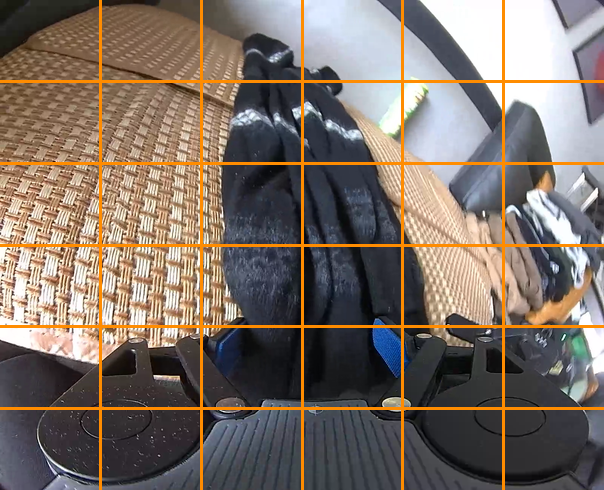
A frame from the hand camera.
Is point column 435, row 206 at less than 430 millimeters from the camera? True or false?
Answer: False
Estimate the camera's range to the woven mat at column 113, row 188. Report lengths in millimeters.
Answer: 143 millimeters
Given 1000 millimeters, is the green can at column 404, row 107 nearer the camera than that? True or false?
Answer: True
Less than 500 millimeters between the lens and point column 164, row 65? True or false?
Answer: True
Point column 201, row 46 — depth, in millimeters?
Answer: 333 millimeters
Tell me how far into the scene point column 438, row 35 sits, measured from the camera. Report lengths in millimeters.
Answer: 598 millimeters
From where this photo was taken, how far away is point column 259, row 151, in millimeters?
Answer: 217 millimeters
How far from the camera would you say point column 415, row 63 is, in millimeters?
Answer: 667 millimeters
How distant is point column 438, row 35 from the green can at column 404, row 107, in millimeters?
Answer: 296 millimeters
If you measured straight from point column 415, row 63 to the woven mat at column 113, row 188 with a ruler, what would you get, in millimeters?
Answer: 878 millimeters
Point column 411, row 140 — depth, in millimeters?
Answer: 879 millimeters
